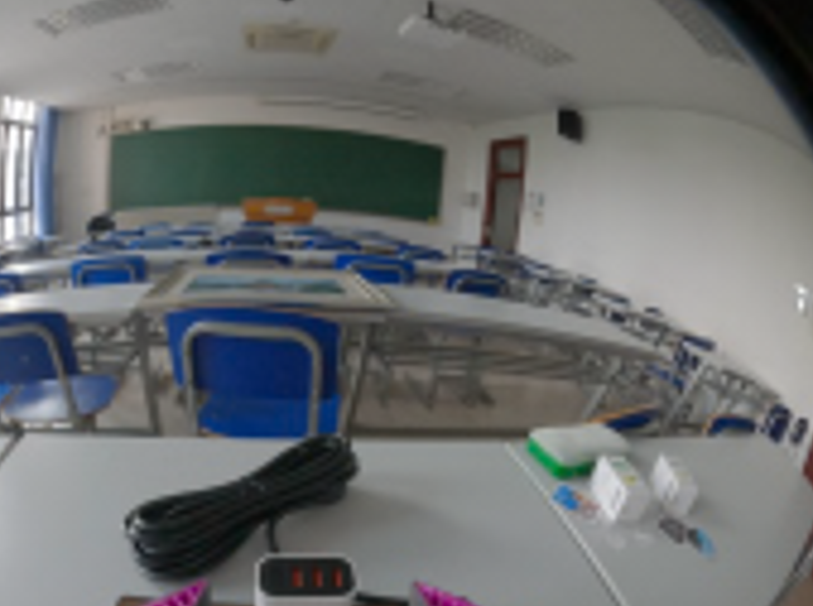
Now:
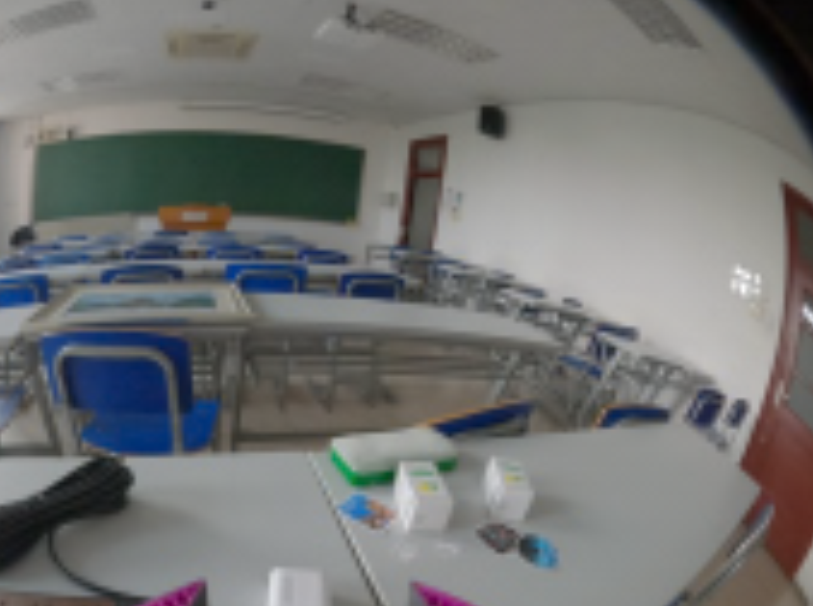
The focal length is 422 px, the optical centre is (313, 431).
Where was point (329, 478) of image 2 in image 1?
[532, 469]
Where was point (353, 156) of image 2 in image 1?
[434, 155]
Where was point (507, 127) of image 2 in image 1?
[585, 131]
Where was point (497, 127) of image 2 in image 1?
[576, 131]
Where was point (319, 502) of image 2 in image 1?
[531, 492]
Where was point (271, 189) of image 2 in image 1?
[354, 186]
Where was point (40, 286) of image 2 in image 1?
[137, 267]
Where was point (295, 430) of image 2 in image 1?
[398, 426]
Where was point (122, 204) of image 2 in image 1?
[203, 196]
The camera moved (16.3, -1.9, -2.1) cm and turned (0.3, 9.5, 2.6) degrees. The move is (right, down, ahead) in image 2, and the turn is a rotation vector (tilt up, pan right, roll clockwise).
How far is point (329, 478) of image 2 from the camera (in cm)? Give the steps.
In image 1: (532, 469)
Lens distortion: too large to triangulate
Estimated depth ≈ 50.7 cm
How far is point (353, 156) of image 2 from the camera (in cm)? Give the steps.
In image 1: (434, 155)
Lens distortion: too large to triangulate
Estimated depth ≈ 618.6 cm
